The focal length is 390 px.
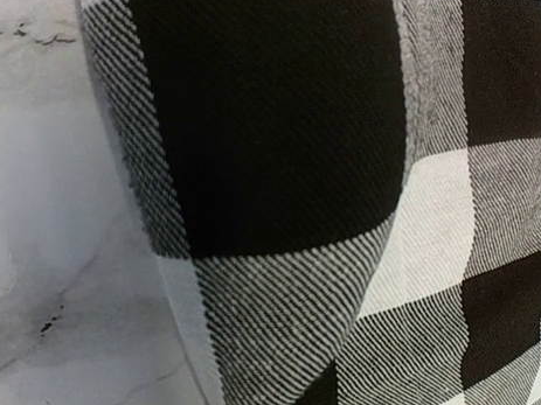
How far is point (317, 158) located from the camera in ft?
0.210

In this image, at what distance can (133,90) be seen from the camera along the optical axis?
0.061m

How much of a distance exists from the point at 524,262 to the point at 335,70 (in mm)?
91

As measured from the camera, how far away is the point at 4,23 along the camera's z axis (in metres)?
0.056

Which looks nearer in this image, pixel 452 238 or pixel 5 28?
pixel 5 28

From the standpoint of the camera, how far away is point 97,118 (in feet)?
0.213

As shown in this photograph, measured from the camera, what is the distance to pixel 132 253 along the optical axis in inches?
2.83

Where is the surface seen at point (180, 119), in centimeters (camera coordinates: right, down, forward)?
(-1.4, -1.3, 6.1)

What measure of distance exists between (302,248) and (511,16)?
87 millimetres

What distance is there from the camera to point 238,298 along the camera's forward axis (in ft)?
0.224

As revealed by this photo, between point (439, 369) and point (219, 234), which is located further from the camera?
point (439, 369)

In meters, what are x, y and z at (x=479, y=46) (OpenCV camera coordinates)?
(0.053, -0.040, 0.086)

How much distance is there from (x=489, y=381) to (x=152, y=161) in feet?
0.411

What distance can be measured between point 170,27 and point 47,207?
0.039 meters

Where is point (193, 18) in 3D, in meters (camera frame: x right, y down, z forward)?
(-0.012, -0.029, 0.057)

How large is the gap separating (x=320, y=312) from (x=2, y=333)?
6.6cm

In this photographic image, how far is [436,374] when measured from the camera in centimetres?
10.0

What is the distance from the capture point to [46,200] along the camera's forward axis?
6.5 centimetres

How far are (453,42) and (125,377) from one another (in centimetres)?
10.9

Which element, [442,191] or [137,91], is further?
[442,191]

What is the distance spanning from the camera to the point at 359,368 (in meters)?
0.092
